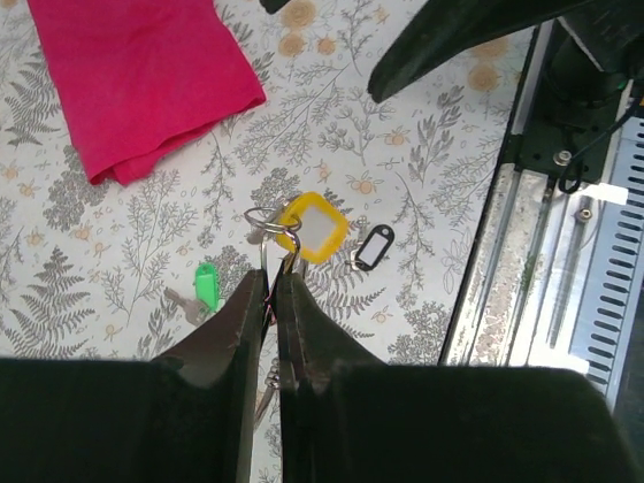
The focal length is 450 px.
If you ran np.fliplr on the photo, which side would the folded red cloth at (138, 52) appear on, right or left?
Right.
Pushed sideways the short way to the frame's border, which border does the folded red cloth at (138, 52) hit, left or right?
Left.
